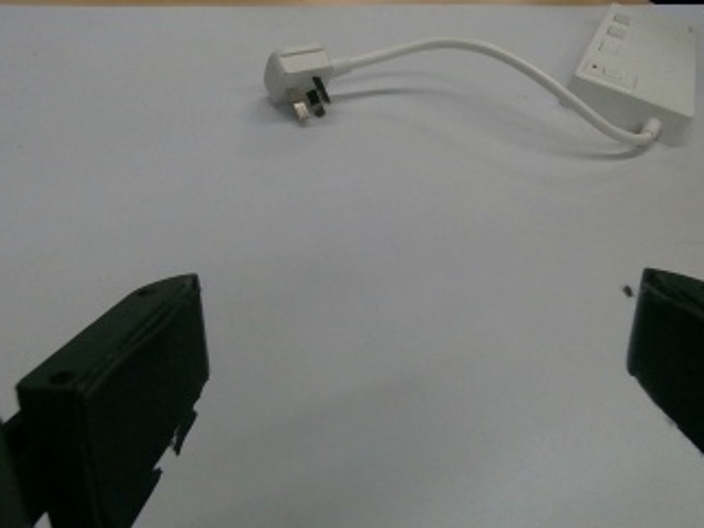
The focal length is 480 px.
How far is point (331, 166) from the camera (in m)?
0.27
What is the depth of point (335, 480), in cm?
15.4
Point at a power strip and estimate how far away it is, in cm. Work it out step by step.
Pixel: (634, 73)
Edge pixels: (591, 44), (693, 95)
Apparent span = √((693 − 591)² + (95 − 44)²) = 114 px
Physical span ≈ 8.6 cm
Depth = focal length × physical span / apparent span = 480 × 8.6 / 114 = 36.2 cm
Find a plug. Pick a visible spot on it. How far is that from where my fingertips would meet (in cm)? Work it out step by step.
Where the fingertips would meet: pixel (408, 295), depth ≈ 11.4 cm
Plug: pixel (300, 69), depth ≈ 27.4 cm
Forward = object depth − fingertip depth = 27.4 − 11.4 = 16.0 cm
Right of the fingertips ≈ -4.8 cm
Down from the fingertips ≈ -12.0 cm
Distance = √(forward² + right² + down²) = √(16.0² + (-4.8)² + (-12.0)²) = 20.6 cm
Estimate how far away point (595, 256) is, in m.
0.25
